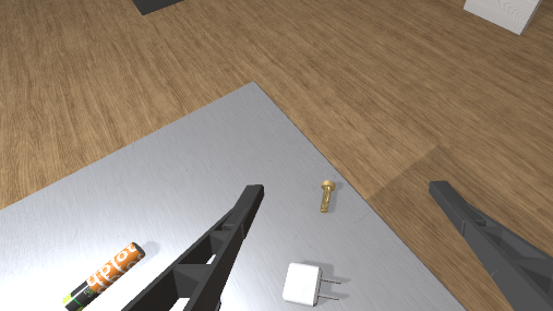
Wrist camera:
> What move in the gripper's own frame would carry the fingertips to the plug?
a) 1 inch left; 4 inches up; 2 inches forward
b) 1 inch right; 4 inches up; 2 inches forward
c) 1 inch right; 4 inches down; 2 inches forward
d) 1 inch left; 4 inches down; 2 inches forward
d)
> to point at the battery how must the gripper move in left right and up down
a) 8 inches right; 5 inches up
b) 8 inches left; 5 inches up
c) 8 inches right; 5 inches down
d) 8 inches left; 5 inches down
d)
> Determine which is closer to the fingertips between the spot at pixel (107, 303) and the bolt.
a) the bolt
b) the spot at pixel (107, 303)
a)
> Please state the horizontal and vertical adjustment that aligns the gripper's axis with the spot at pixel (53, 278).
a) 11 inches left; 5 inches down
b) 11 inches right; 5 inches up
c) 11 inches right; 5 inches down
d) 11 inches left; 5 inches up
a)
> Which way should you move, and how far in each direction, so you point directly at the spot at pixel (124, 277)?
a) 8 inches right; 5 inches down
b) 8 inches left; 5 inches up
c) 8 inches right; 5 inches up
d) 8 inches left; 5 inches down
d)
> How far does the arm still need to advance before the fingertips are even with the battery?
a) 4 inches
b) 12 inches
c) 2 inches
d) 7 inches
c)
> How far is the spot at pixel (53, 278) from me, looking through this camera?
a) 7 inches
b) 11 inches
b)
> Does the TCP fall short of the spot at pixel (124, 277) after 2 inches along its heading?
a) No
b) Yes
b)
